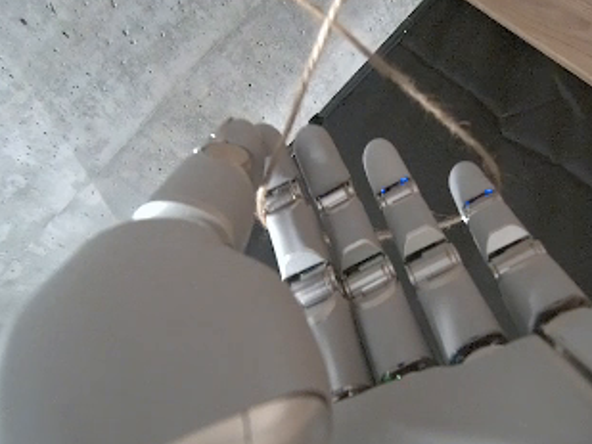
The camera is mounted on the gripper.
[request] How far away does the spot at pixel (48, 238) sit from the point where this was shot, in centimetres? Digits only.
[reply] 104.4
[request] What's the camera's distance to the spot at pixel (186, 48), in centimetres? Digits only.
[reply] 87.5
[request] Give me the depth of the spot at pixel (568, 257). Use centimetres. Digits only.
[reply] 40.8
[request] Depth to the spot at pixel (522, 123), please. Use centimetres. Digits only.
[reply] 54.0
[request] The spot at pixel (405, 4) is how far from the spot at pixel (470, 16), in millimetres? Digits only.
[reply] 214
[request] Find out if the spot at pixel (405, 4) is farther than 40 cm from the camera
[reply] Yes
